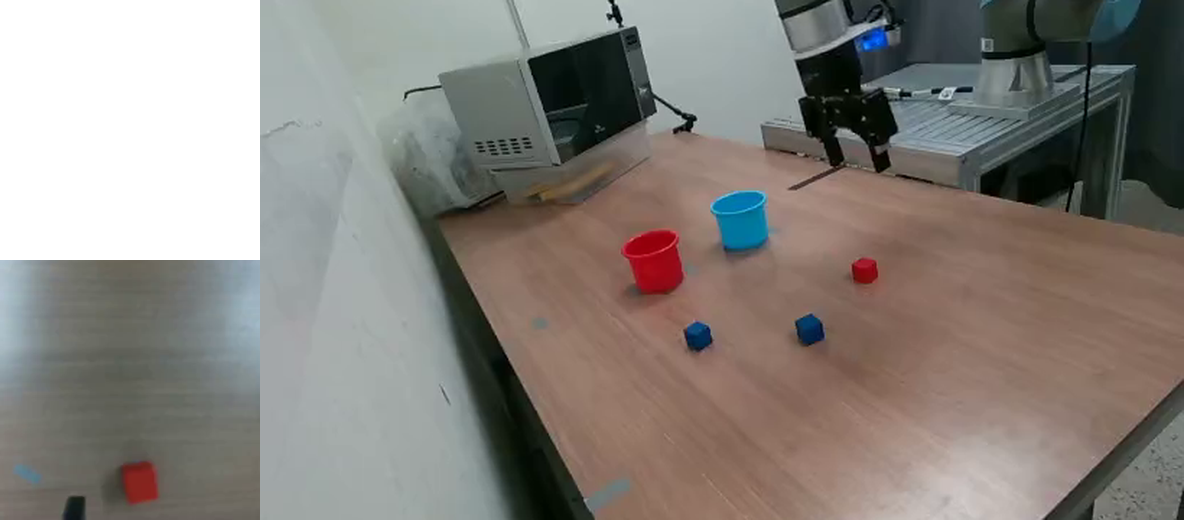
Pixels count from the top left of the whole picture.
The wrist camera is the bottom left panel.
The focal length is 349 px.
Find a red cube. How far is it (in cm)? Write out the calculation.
Location: (139, 481)
Edge pixels: (137, 462), (142, 502)
Size in the image = √((142 - 137)² + (502 - 462)²) = 40 px
Real size ≈ 3.4 cm
Depth = focal length × real size / size in the image = 349 × 3.4 / 40 = 29.7 cm
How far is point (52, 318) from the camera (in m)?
0.30
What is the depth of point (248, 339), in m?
0.32
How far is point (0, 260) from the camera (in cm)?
29.8
